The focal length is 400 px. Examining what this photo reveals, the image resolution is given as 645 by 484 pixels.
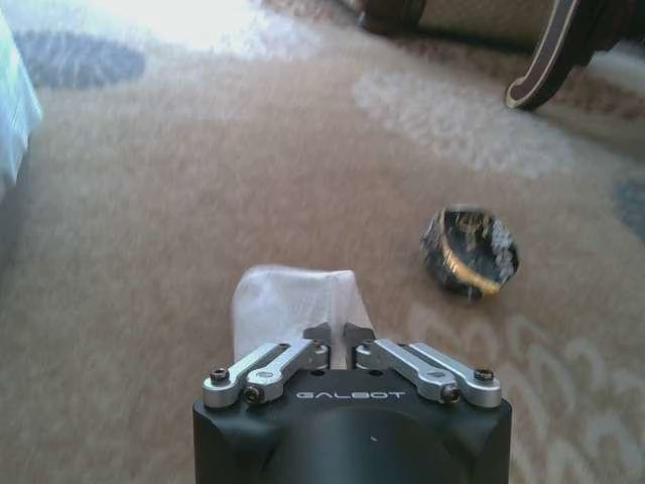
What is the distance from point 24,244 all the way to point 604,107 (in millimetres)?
1283

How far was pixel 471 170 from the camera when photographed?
59.3 cm

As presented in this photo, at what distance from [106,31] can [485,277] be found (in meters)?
0.802

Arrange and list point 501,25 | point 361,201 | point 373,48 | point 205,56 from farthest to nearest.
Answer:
point 501,25 > point 373,48 > point 205,56 > point 361,201

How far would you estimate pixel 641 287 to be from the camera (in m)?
0.447

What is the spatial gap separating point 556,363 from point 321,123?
1.481ft

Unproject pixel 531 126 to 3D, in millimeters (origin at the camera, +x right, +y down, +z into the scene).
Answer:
(440, -243, 802)

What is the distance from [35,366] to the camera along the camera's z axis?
25.1 cm

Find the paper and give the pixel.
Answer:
[288,303]

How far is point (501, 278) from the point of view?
0.369 metres

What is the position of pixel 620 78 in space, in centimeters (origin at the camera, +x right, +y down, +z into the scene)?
(107.0, -59.0, 137.9)

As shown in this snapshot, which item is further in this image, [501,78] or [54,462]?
[501,78]

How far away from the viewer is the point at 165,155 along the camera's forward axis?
467mm

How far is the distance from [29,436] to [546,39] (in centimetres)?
100.0

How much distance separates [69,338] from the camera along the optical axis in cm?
27.1

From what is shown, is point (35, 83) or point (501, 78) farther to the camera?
point (501, 78)

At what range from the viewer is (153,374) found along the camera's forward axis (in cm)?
26.3

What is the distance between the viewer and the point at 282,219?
41.7 centimetres
